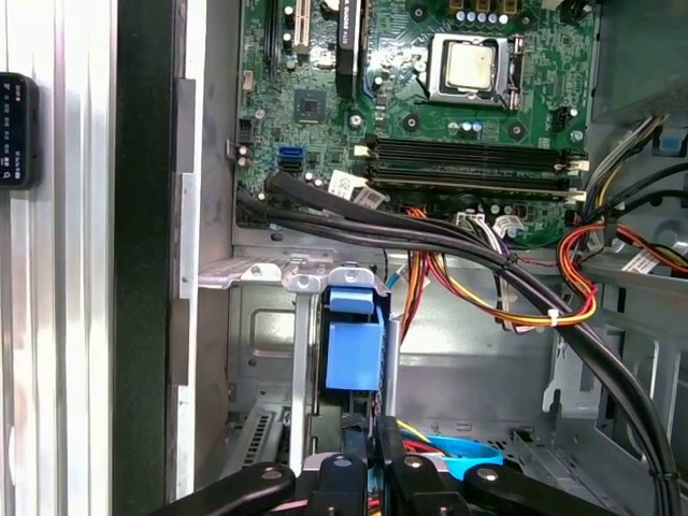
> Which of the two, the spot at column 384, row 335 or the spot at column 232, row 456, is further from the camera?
the spot at column 232, row 456
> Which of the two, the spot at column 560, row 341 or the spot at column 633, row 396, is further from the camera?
the spot at column 560, row 341
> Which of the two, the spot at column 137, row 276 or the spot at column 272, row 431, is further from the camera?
the spot at column 272, row 431
